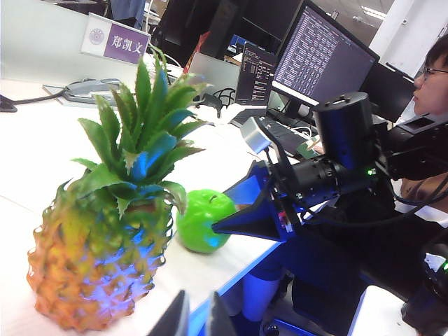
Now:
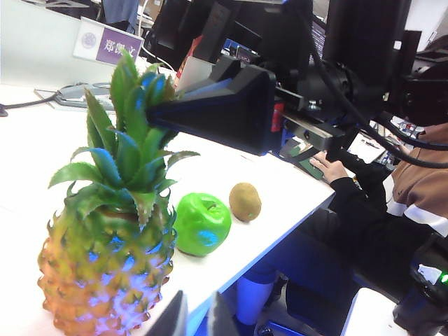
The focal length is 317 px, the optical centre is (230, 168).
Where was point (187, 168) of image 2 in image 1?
[194, 164]
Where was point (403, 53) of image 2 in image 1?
moved
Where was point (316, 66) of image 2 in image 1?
moved
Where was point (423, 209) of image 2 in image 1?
[432, 207]
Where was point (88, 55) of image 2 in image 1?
[96, 51]
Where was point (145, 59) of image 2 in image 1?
[152, 55]
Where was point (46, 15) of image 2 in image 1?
[54, 10]
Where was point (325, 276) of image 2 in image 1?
[332, 273]
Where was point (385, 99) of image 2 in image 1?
moved
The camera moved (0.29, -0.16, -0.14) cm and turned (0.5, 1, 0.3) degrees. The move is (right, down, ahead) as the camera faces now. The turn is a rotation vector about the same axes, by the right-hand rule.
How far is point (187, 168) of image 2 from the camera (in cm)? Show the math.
Match in image 1: (194, 164)
Lens distortion: small
Without the rotation = (194, 164) rotated by (-0.5, -1, -0.3) degrees = (188, 167)
Disparity in x = 188 − 187 = 1 px, too small to triangulate
Depth ≈ 64.5 cm
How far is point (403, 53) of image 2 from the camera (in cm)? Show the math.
Match in image 1: it moved, so can't triangulate
Depth ≈ 25.2 cm
